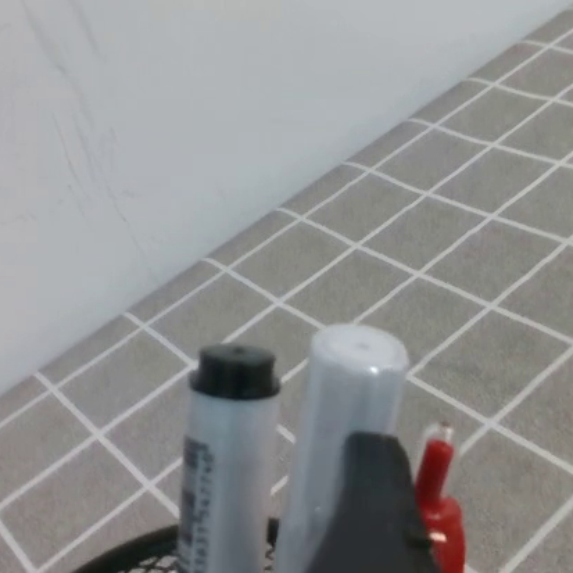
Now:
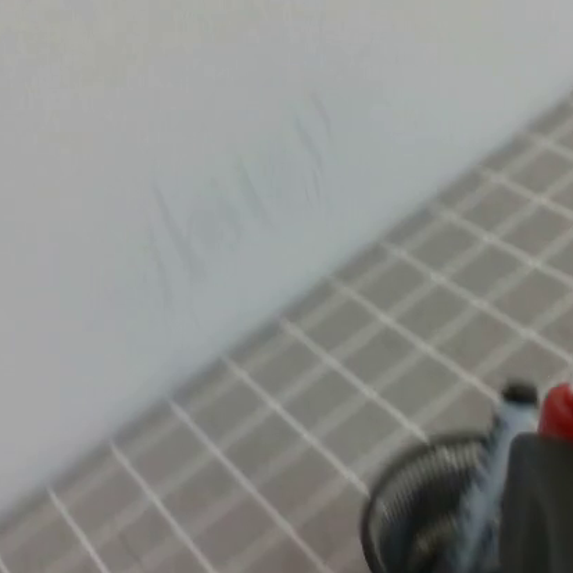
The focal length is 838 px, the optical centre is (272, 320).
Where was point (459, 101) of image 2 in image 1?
[319, 117]
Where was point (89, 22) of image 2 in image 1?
out of view
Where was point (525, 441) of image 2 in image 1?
on the gripper
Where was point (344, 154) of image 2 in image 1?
[141, 170]
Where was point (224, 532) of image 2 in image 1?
out of view
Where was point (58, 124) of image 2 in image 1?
out of view
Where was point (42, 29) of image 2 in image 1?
out of view
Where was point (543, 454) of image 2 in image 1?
on the gripper
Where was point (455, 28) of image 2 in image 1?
out of view
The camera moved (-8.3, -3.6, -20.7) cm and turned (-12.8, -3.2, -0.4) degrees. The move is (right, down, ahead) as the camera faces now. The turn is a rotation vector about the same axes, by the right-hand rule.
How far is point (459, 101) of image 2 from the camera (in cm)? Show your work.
In image 1: (319, 117)
Lens distortion: small
With the camera's turn undone = (319, 117) rotated by (12.8, 3.2, 0.4) degrees = (375, -97)
Disparity in y = -97 - 101 = -198 px
Pixels from centre = -97 - 320 = -417 px
Depth = (focal length * move down - pixels from centre * move ahead) / disparity = (838 * (-3.6) - (-417) * (-20.7)) / (-198) = (-3016.8 - 8631.9) / (-198) = -11648.7 / (-198) = 58.8 cm
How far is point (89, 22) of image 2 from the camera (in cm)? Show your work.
In image 1: out of view, so can't triangulate
Estimated depth ~ 39.8 cm
